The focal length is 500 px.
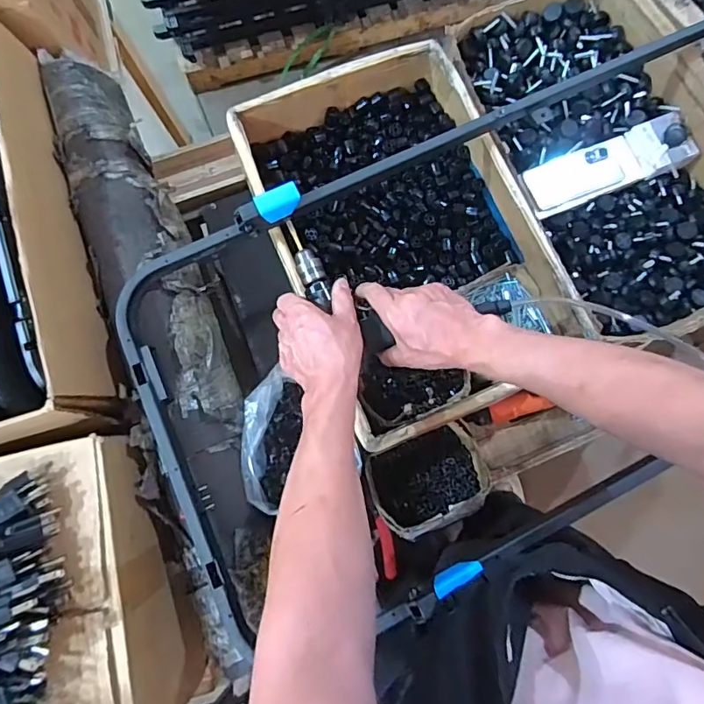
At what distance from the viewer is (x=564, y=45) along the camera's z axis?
2.620 ft

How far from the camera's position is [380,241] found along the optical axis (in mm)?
823

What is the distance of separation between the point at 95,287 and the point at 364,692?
56.9 cm

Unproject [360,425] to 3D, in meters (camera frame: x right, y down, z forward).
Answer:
(0.012, 0.087, 0.645)

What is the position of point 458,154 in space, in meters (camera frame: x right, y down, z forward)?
(0.173, -0.321, 0.768)

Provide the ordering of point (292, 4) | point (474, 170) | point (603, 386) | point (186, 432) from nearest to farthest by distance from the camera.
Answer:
point (603, 386)
point (186, 432)
point (474, 170)
point (292, 4)

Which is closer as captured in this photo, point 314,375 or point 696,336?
point 314,375

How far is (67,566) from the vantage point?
58.4 centimetres

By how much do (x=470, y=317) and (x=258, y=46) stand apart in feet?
4.74

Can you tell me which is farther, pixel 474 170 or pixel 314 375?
pixel 474 170

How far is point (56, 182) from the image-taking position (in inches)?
26.46

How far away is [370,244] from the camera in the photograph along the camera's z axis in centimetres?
82.6

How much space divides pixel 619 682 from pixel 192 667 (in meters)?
0.55

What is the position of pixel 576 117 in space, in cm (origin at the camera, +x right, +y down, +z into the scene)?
(39.0, -40.7, 80.4)

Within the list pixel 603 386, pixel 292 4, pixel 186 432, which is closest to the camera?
pixel 603 386

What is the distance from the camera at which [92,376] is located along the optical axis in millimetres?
637

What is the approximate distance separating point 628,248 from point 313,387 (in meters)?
0.58

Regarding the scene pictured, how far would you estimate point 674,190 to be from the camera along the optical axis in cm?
80.4

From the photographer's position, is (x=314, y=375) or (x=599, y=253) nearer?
(x=314, y=375)

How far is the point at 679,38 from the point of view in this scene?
73.1 centimetres

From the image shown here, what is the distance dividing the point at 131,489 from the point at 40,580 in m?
0.11

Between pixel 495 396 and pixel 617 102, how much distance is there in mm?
596

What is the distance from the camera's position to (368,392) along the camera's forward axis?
0.78 meters
